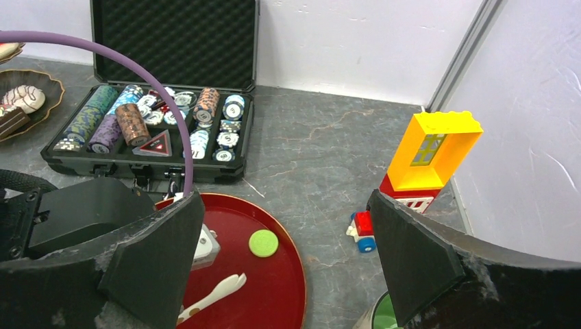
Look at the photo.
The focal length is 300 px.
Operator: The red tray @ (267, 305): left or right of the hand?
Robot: left
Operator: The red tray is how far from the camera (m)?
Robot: 0.397 m
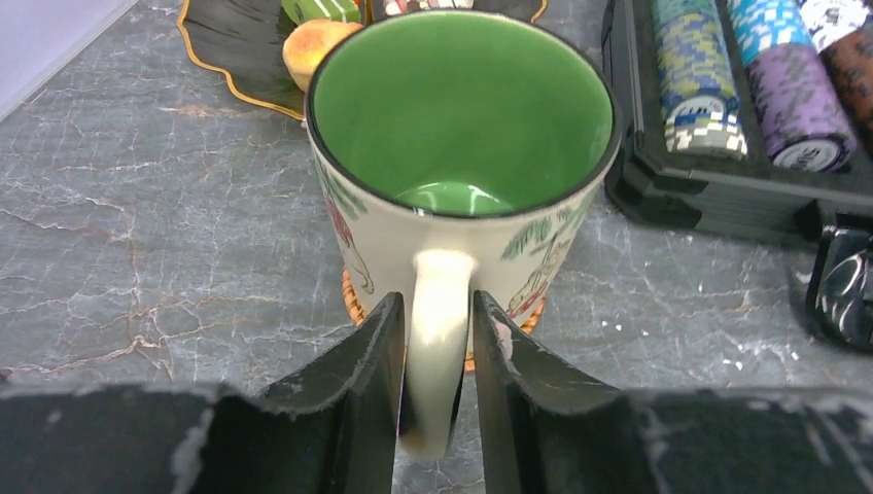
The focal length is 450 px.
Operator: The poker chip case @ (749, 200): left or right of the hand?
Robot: right
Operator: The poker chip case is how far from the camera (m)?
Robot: 0.223 m
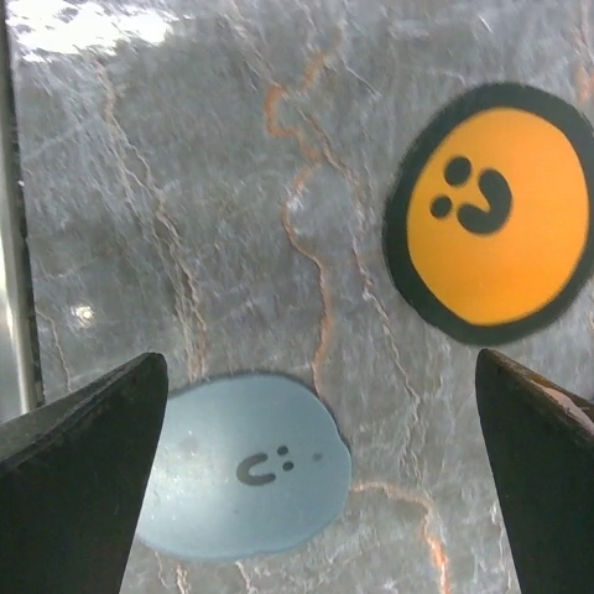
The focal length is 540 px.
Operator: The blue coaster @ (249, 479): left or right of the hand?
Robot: left
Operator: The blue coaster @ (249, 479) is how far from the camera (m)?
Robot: 0.197 m
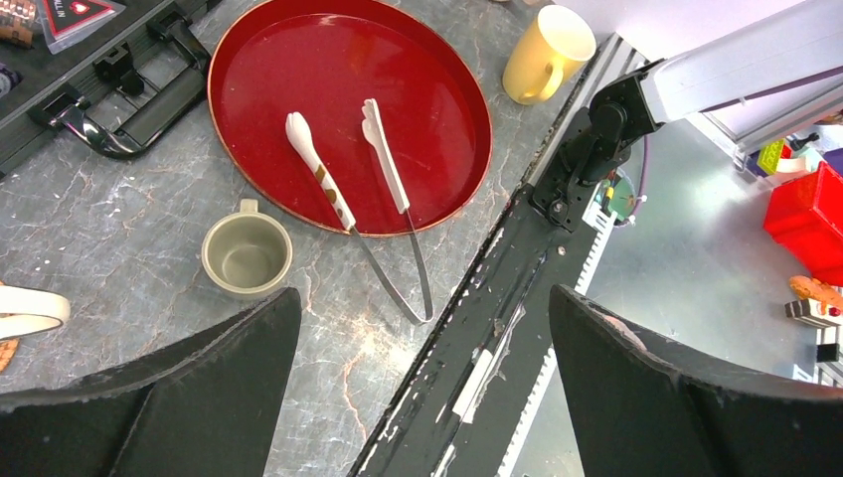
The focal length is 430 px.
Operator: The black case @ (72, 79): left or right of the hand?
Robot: left
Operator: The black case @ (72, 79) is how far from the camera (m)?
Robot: 0.331 m
